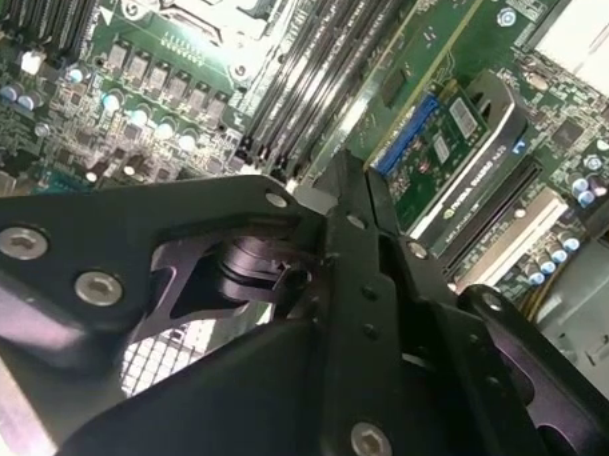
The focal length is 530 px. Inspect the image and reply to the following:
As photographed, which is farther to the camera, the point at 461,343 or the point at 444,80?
the point at 444,80

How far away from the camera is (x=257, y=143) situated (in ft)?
0.889

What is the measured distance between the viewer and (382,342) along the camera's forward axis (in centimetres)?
8.5

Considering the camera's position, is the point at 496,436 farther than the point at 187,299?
No

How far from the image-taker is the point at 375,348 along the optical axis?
0.083m

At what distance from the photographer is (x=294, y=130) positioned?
10.47 inches

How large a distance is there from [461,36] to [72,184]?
0.217 metres

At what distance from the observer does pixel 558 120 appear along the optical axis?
0.834 feet

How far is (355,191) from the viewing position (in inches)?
5.73

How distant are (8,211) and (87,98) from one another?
0.691 feet

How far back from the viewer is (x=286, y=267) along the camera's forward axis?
0.117m

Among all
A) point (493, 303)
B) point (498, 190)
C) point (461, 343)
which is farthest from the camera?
point (498, 190)

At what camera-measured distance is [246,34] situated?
0.238 m

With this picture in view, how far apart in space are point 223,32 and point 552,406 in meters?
0.205

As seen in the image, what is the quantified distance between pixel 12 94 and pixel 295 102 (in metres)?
0.140

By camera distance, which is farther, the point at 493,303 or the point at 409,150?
the point at 409,150

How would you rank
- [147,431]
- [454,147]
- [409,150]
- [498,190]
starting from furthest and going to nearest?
[498,190]
[409,150]
[454,147]
[147,431]

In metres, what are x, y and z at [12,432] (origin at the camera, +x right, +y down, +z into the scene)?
(-0.038, 0.027, 0.070)

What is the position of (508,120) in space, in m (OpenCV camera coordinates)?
(0.074, -0.039, 0.188)

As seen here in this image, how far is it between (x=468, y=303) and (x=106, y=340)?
0.081m

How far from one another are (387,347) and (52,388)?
0.159ft

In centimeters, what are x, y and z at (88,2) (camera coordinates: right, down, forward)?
(-9.8, -10.3, 23.8)

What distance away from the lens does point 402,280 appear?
0.117 meters
